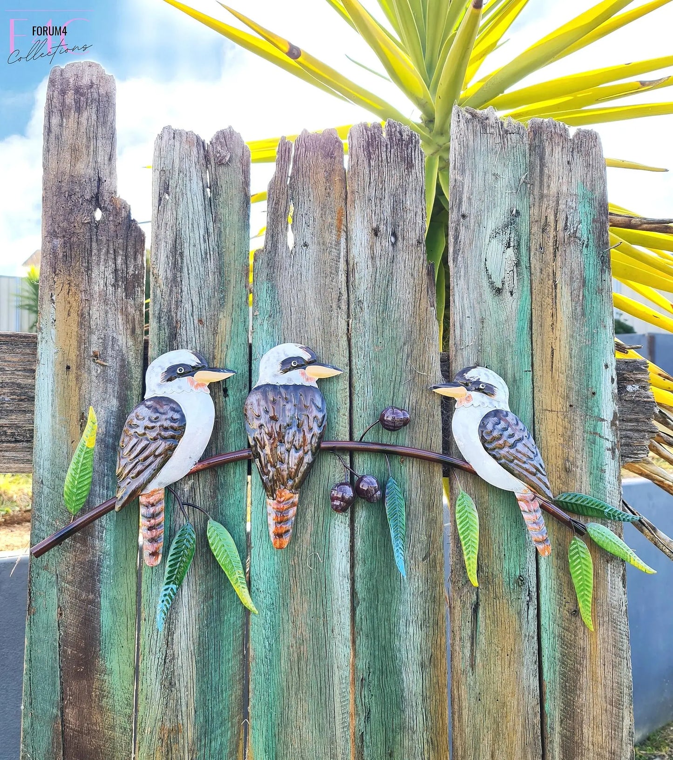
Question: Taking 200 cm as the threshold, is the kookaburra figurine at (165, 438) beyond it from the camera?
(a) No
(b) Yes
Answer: a

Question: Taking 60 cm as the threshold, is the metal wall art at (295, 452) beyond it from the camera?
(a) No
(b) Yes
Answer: b

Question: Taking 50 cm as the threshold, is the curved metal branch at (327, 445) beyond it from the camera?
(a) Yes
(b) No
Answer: a

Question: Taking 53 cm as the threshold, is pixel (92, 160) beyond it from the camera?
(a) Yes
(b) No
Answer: a

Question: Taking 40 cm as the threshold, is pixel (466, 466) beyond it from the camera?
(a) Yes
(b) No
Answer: a

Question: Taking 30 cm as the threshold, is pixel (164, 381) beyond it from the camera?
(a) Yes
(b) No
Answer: a

